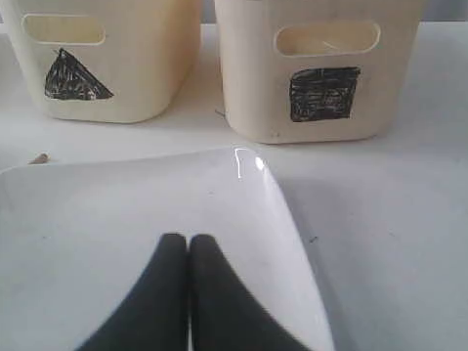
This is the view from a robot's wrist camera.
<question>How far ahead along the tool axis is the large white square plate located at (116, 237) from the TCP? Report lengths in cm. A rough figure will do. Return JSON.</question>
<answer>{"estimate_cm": 18}</answer>
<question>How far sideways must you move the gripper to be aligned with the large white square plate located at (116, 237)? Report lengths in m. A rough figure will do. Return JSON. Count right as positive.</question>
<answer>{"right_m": -0.04}</answer>
